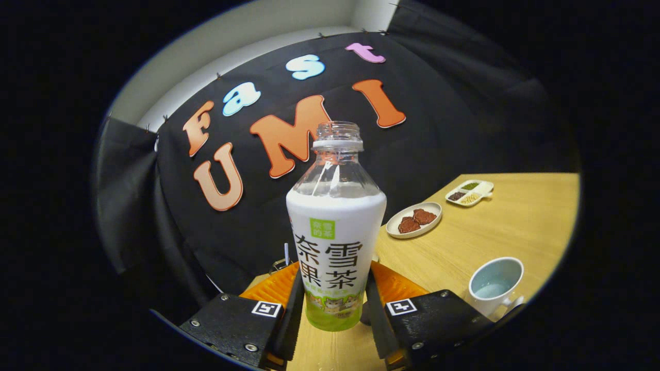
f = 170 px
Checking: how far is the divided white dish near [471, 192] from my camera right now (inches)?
16.8 in.
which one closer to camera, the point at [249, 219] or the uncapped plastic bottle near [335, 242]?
The uncapped plastic bottle near [335, 242].
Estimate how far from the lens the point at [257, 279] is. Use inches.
24.3 in.
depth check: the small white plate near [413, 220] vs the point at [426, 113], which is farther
The point at [426, 113].
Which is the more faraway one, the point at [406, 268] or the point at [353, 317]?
The point at [406, 268].
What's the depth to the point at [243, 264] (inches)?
25.9 in.
